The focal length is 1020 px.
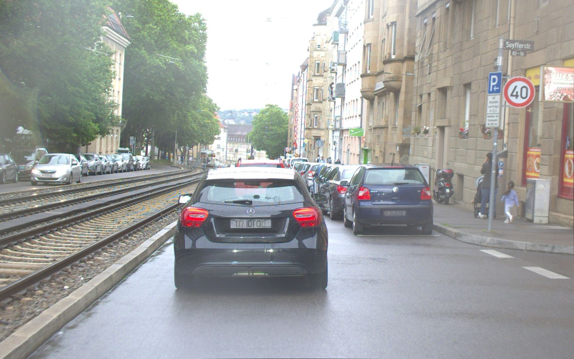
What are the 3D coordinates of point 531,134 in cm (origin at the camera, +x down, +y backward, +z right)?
(-105, -2639, 636)

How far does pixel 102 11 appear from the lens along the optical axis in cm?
6631

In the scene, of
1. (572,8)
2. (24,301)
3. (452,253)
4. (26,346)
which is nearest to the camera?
(26,346)

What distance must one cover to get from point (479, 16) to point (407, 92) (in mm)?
16907

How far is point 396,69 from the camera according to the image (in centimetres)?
5137

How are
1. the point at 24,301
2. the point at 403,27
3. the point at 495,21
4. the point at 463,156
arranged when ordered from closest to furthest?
the point at 24,301 < the point at 495,21 < the point at 463,156 < the point at 403,27

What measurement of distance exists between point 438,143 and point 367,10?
39016 mm

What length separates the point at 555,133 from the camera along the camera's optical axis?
941 inches

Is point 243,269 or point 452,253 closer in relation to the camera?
point 243,269

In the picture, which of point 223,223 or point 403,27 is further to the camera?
point 403,27

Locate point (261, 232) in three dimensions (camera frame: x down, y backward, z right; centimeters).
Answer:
(61, -1103, -25)

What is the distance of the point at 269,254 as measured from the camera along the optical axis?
1097 cm

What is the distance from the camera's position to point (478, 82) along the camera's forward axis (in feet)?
110

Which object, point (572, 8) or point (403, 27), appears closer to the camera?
point (572, 8)

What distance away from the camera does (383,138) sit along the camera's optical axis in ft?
198

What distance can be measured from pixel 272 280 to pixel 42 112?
5156 centimetres

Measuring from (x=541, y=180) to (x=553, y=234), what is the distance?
12.7 ft

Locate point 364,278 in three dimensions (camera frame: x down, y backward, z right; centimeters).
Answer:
(134, -1341, 104)

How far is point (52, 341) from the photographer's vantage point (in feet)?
26.9

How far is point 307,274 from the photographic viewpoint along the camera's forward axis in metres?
11.0

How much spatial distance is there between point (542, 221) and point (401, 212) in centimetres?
464

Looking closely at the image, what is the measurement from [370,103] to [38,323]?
64.3 metres

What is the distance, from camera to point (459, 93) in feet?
118
